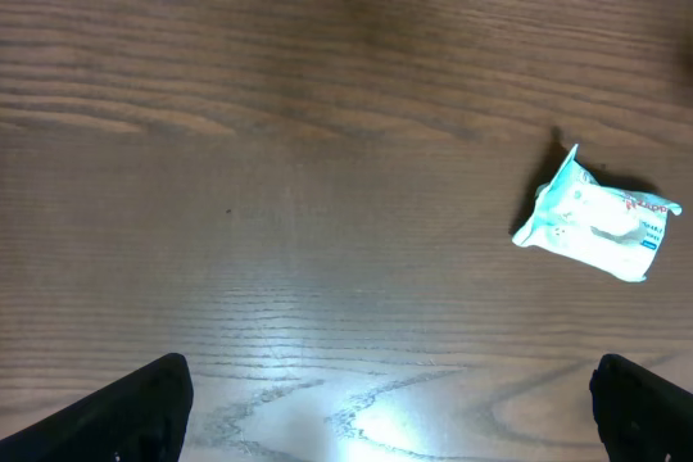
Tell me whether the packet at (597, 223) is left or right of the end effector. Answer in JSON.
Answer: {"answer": "right"}
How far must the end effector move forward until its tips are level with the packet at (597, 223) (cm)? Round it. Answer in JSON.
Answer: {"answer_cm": 21}
